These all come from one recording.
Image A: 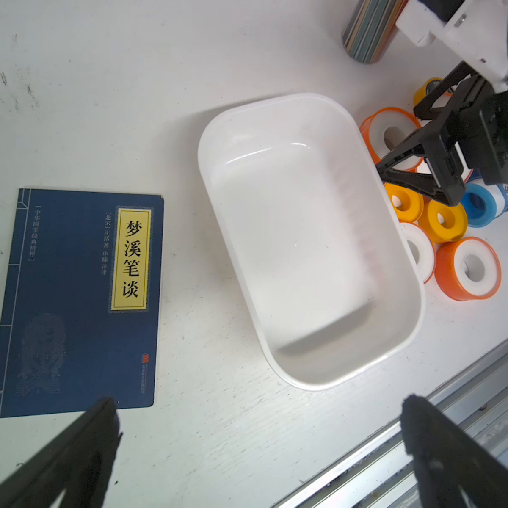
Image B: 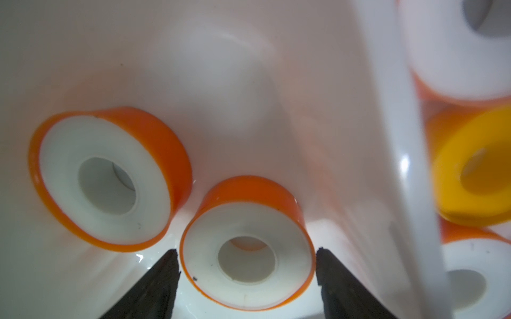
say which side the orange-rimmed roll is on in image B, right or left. Left
